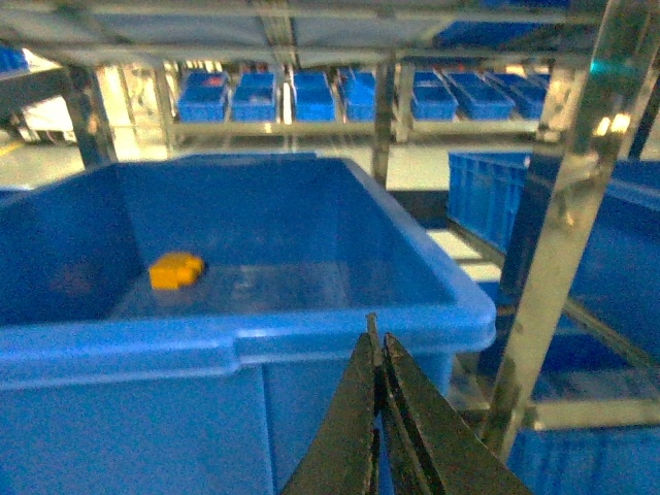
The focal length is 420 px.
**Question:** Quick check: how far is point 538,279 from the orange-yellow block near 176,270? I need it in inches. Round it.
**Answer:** approx 18 inches

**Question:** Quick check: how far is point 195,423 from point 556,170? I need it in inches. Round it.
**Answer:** approx 11 inches

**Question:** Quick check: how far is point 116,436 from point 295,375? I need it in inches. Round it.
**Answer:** approx 4 inches

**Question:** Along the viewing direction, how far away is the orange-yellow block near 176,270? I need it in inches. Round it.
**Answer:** The camera is 23 inches from the orange-yellow block near 176,270.

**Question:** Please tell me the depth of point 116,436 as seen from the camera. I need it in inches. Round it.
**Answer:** The depth is 8 inches.

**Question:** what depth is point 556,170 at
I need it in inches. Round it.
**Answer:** Estimated at 11 inches.

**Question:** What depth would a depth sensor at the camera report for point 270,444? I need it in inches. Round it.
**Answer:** That's 8 inches.

